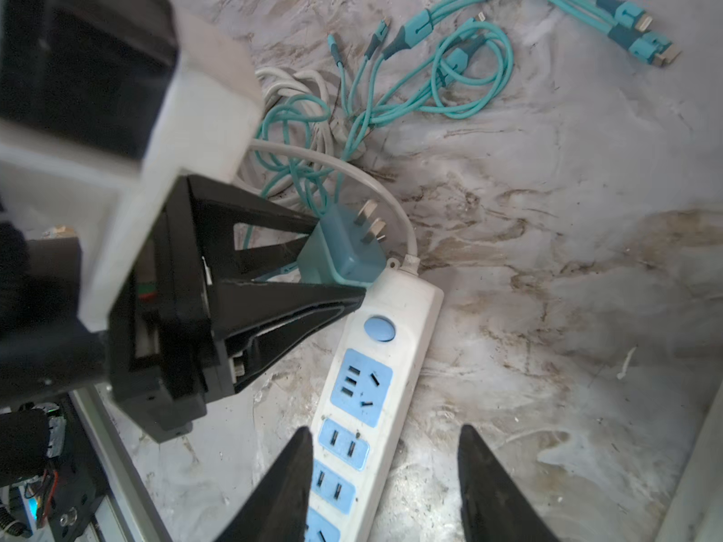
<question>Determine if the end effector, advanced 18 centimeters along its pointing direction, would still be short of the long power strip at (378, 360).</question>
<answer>no</answer>
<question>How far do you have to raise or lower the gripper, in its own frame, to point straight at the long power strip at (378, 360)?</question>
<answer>down 4.0 centimeters</answer>
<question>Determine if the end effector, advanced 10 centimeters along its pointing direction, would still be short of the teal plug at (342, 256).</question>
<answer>no</answer>
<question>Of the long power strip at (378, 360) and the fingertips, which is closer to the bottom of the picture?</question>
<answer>the fingertips</answer>
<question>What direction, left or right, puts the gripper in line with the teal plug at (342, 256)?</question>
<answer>left</answer>
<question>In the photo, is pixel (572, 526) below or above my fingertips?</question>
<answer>below</answer>
